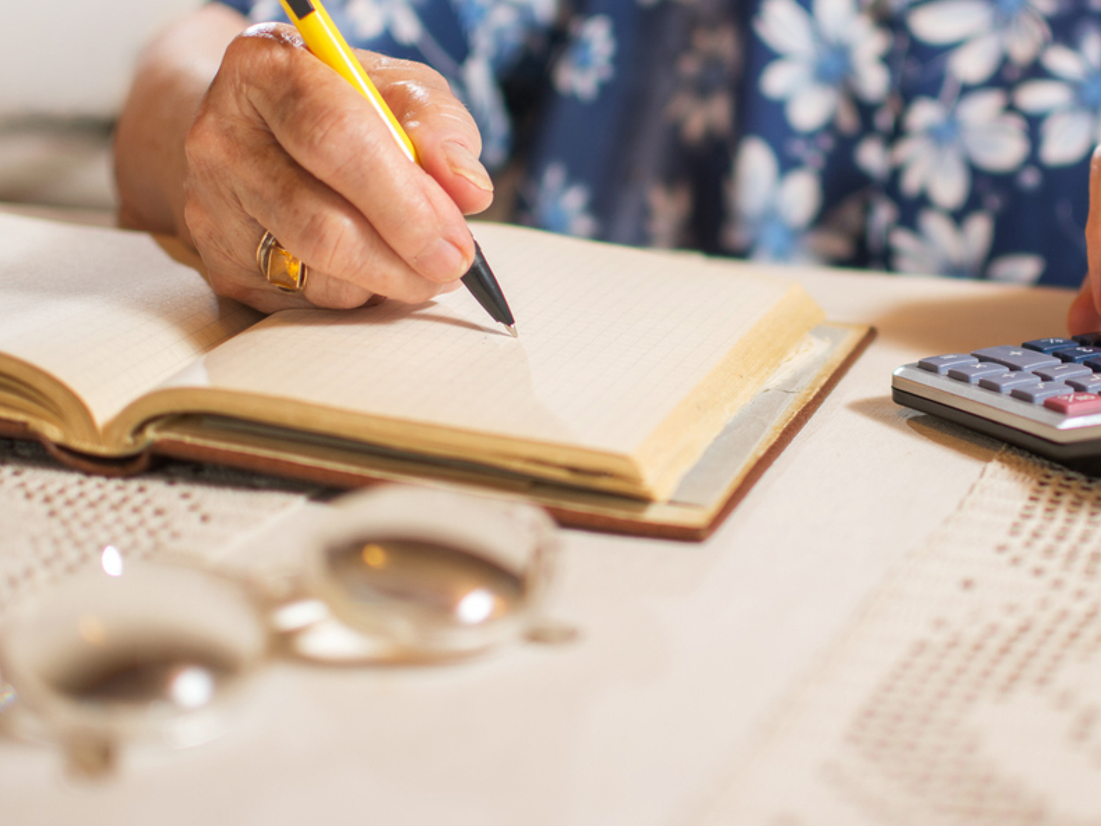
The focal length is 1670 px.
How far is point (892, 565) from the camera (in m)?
0.355
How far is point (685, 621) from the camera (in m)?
0.333
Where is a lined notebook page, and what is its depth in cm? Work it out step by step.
Pixel: (525, 382)
Opposite edges: (186, 382), (803, 325)
Size in the image = sqrt((803 - 186)^2 + (382 - 325)^2) = 620 px
Real size ≈ 15.4 cm
Distance = focal length * real size / size in the image = 1670 * 15.4 / 620 = 41.5 cm
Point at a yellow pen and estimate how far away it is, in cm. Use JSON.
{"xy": [332, 47], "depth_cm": 44.8}
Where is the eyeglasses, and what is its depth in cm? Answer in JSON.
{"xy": [236, 628], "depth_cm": 30.8}
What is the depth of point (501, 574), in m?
0.329
